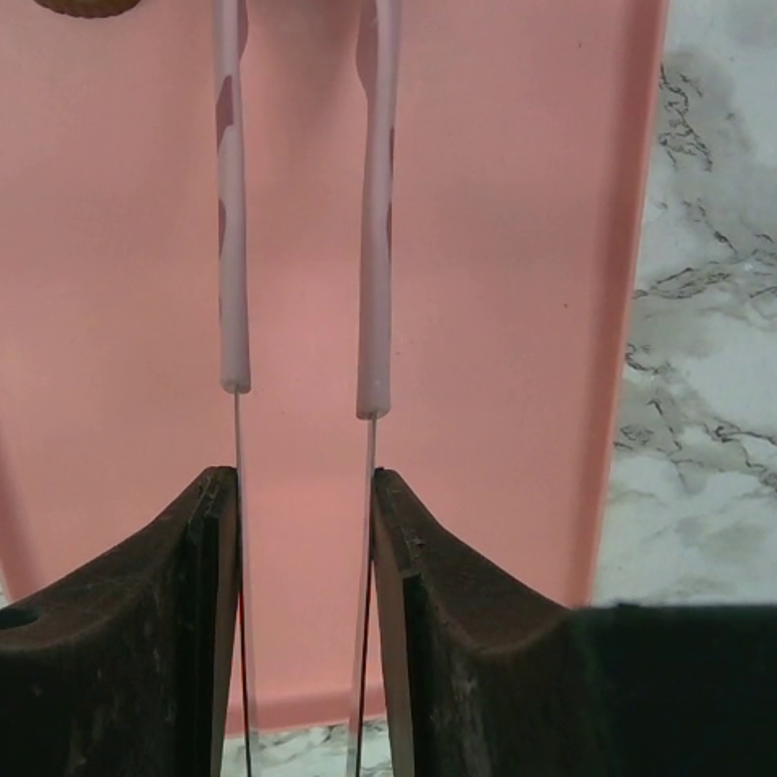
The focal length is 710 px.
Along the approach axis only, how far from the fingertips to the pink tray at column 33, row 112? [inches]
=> 4.1 inches.
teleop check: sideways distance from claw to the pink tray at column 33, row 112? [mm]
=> 78 millimeters to the left.
